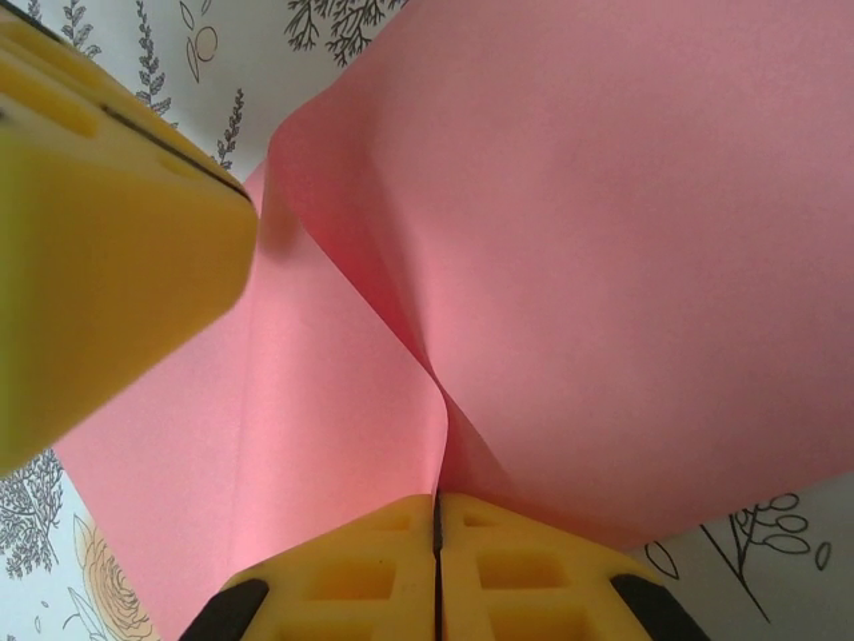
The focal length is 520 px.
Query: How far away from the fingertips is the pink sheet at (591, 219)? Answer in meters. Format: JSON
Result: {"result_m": 0.058}
